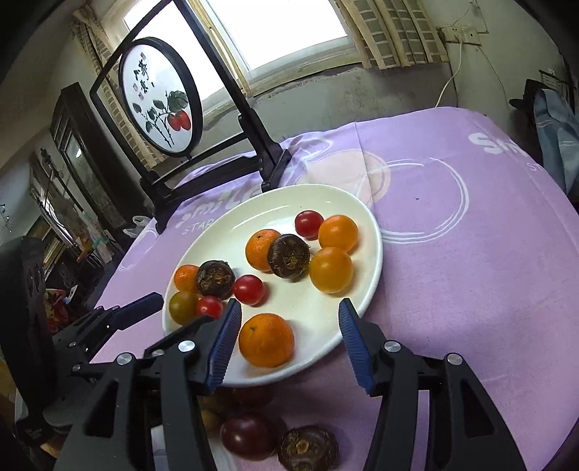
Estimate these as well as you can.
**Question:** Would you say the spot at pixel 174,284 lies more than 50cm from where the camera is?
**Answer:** No.

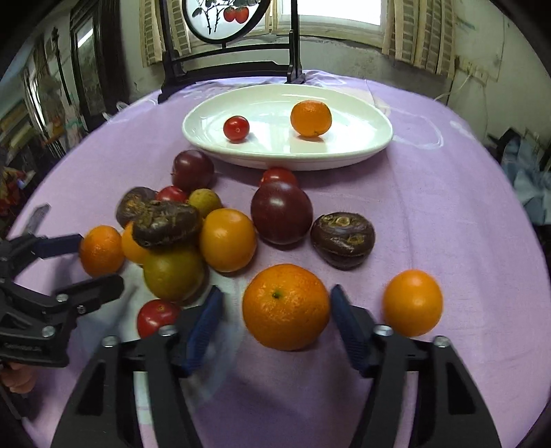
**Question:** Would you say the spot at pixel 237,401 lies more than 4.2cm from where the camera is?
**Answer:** Yes.

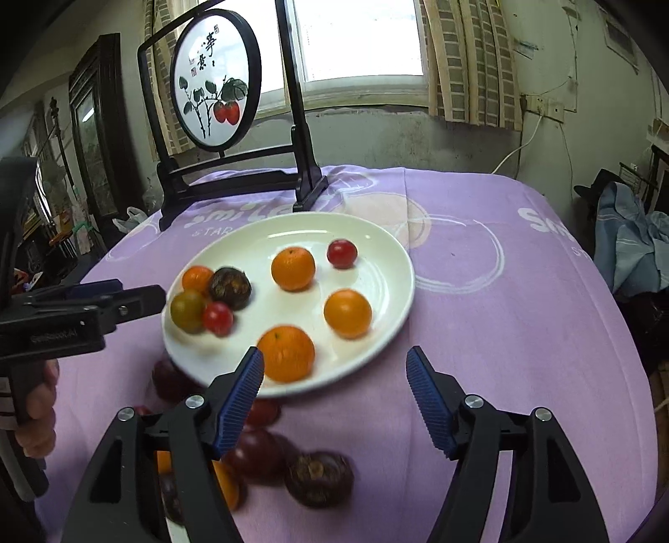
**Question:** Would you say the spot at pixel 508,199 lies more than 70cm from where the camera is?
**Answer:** No.

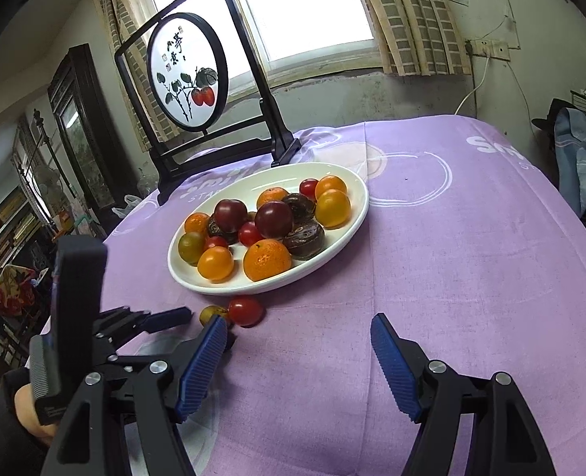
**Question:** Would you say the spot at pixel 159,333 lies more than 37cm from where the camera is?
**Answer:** No.

